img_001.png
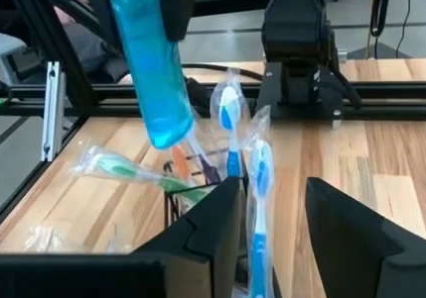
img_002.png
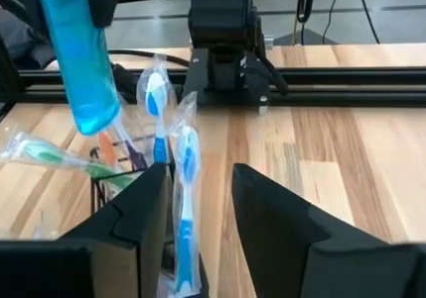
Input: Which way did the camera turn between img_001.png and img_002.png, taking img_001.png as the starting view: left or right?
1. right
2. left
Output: 1
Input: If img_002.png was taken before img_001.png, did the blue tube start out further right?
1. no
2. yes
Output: 1
